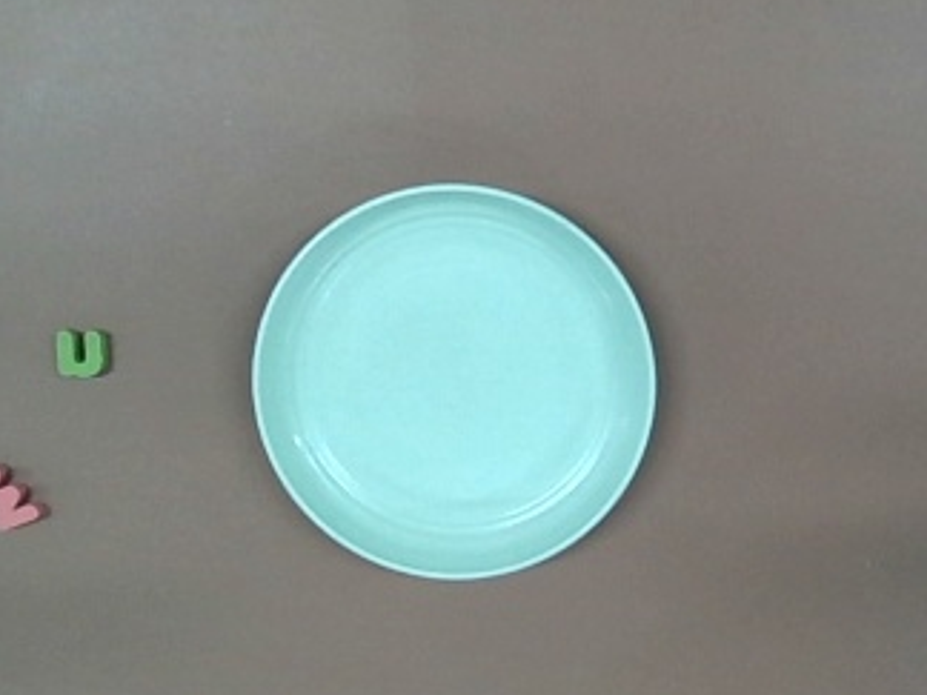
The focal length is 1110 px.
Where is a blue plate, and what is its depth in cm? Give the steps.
Pixel: (456, 364)
Endpoints: (253, 383), (653, 383)
Apparent span = 653 - 253 = 400 px
Physical span ≈ 19.8 cm
Depth = focal length * physical span / apparent span = 1110 * 19.8 / 400 = 54.9 cm
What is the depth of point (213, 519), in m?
0.584
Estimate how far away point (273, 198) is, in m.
0.557
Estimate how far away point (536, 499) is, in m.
0.576
